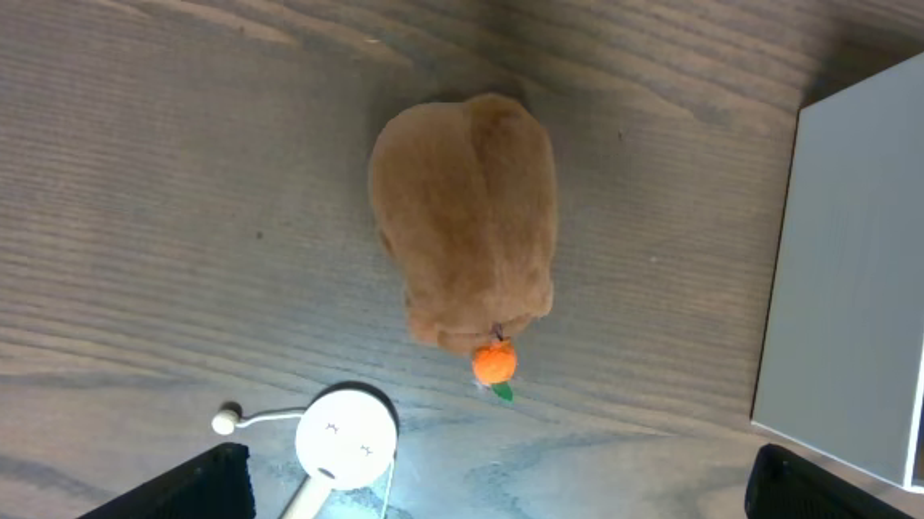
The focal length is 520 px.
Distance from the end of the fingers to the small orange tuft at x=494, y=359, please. ~14 centimeters
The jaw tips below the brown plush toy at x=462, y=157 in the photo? Yes
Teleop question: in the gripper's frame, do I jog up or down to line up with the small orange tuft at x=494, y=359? Down
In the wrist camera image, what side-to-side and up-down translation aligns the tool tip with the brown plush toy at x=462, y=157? Left by 1 centimeter / up by 3 centimeters
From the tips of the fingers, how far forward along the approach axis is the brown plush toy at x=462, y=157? ~13 centimeters
